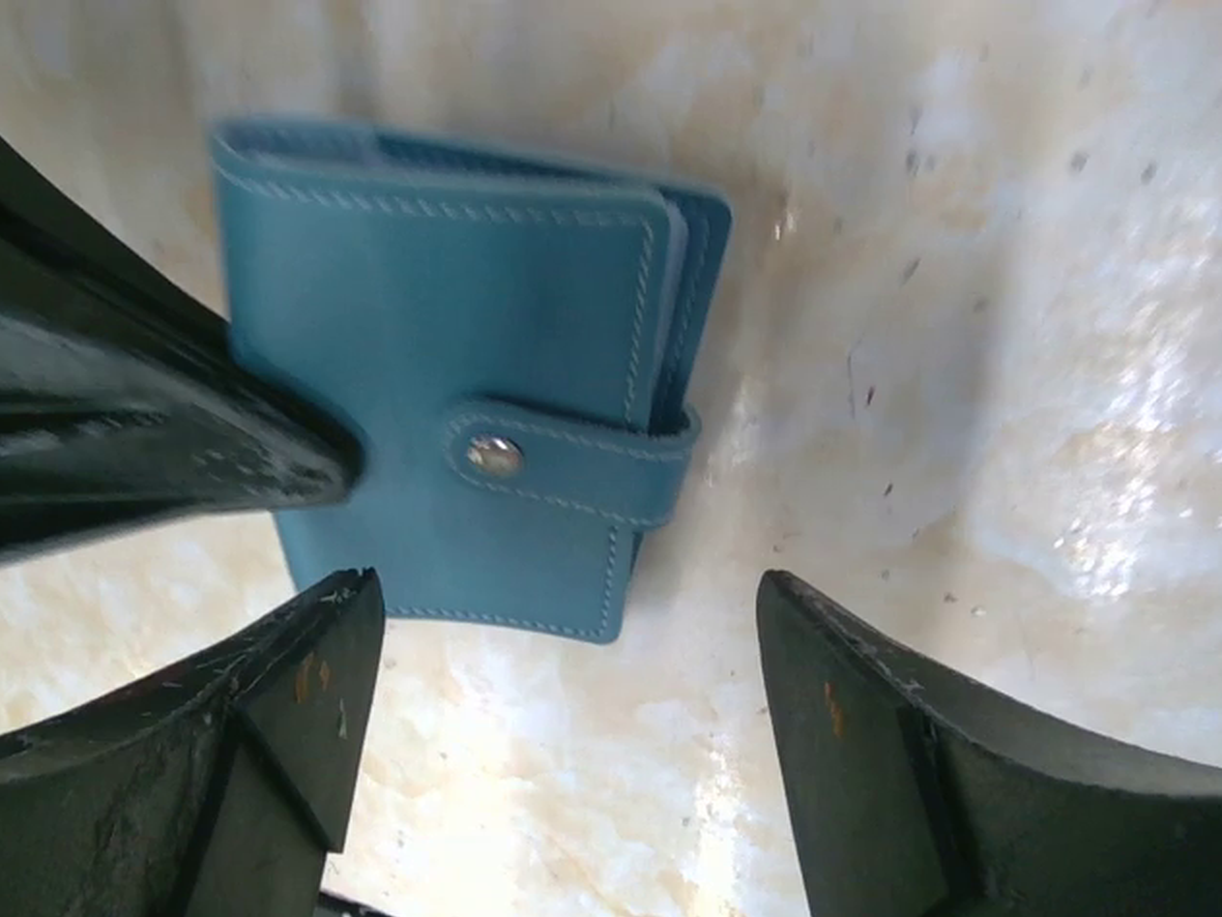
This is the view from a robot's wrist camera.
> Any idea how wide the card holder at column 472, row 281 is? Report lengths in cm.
8.2 cm
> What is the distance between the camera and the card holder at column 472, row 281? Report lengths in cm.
13.1 cm
